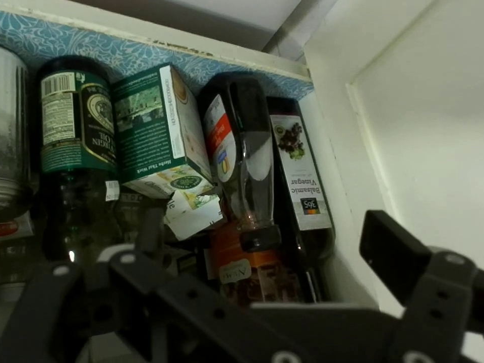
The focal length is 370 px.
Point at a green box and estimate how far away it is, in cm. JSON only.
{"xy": [160, 136], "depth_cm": 34.1}
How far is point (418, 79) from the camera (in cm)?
28.2
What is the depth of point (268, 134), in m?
0.364
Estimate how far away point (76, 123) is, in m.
0.305
